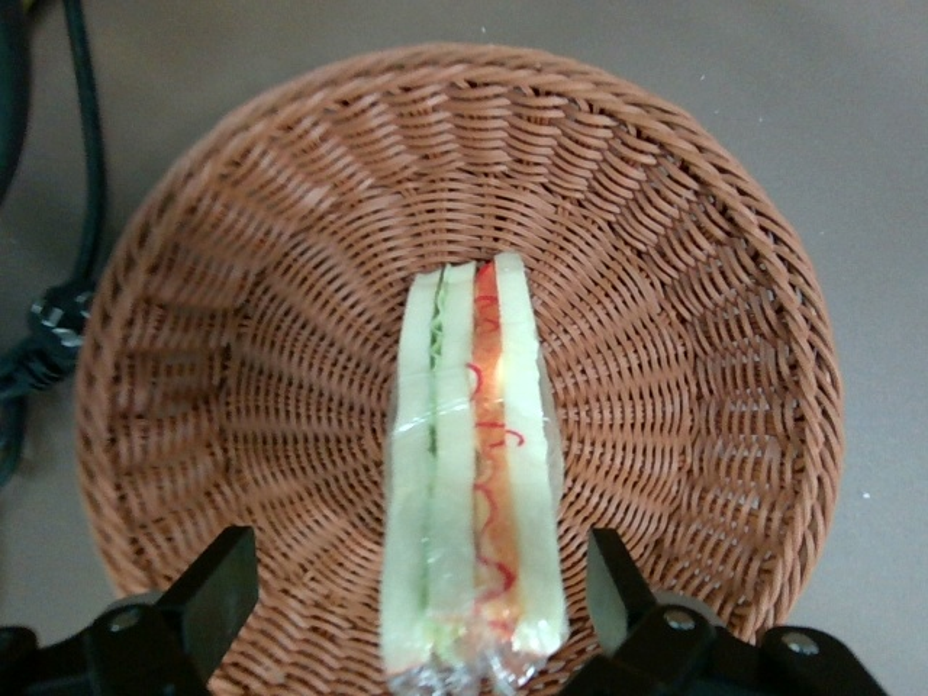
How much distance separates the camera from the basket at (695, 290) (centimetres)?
23.7

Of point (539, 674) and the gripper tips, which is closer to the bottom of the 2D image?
point (539, 674)

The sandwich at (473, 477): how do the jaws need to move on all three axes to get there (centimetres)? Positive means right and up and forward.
+1.4, +1.6, +0.5

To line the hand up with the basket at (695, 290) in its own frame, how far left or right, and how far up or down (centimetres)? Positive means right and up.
+10.9, +6.6

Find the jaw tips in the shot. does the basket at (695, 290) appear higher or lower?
higher

